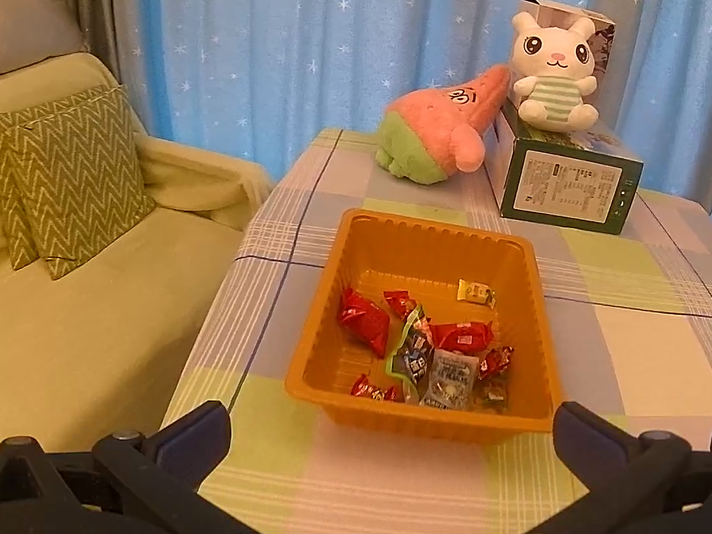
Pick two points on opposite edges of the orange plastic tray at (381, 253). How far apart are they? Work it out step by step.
Real size ≈ 21.3 cm
Edges: (309, 309), (552, 350)
Size in pixels = sqrt((552 - 309)^2 + (350 - 309)^2) = 246 px
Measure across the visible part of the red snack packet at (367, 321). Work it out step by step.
Real size ≈ 5.6 cm
Edges: (341, 299), (386, 338)
Size in pixels = sqrt((386 - 341)^2 + (338 - 299)^2) = 60 px
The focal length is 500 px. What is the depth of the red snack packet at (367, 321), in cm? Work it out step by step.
Depth = focal length * real size / size in pixels = 500 * 5.6 / 60 = 46.7 cm
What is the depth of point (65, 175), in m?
0.945
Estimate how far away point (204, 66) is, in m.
1.196
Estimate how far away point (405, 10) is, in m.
0.918
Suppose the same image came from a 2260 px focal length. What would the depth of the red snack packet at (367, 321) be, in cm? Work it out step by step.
Depth = focal length * real size / size in pixels = 2260 * 5.6 / 60 = 210.9 cm
